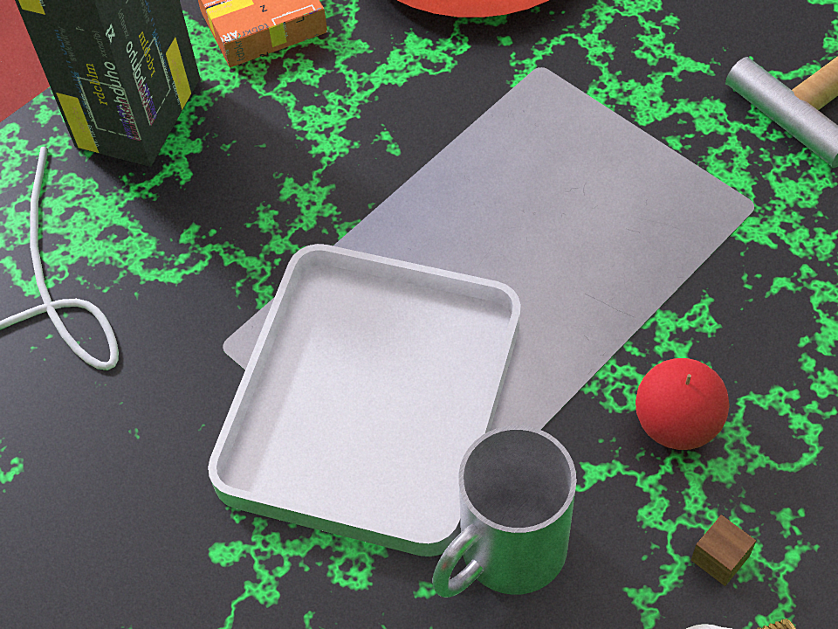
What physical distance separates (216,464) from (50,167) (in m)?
0.32

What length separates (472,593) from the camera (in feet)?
2.86

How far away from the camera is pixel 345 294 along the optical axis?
3.254ft

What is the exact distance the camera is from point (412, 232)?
3.354ft

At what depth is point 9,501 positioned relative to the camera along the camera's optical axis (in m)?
0.92

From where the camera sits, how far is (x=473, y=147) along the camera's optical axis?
106.3 centimetres

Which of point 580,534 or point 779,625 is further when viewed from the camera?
point 580,534

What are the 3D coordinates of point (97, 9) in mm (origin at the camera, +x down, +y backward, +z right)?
(-207, -920, -218)

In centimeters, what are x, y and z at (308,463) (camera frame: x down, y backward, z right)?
(10.1, -92.1, -7.5)

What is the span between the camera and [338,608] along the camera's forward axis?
87.1 centimetres

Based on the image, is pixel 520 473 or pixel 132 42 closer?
pixel 520 473

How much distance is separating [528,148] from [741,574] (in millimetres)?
372

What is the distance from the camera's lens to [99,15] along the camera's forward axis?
0.93m

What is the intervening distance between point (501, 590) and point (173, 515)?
0.23 metres

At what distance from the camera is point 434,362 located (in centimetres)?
95.8

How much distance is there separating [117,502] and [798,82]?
2.031ft

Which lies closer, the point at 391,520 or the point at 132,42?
the point at 391,520
